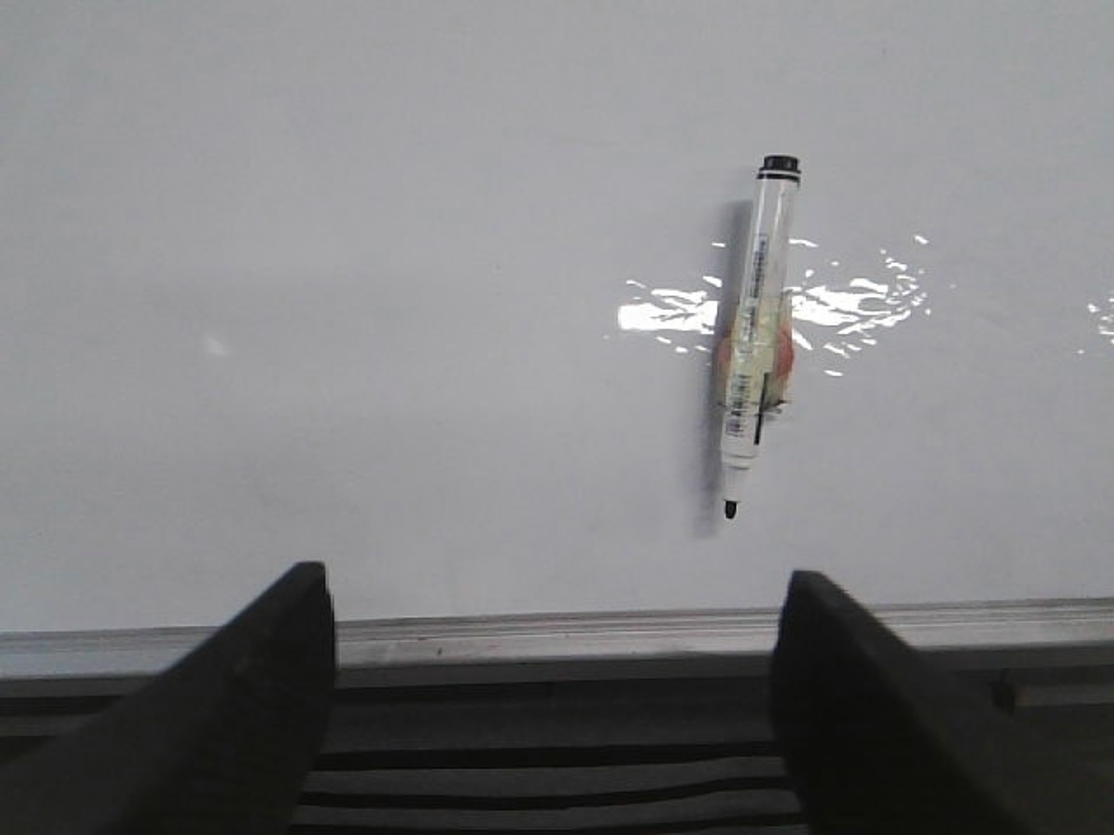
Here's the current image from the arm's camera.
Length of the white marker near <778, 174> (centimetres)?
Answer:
13.7 centimetres
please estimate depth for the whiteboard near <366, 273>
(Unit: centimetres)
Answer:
33.9 centimetres
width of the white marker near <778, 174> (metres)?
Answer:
0.017 metres
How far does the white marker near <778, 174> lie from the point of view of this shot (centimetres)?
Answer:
31.0 centimetres
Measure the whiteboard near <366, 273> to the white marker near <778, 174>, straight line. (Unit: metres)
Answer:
0.161 metres
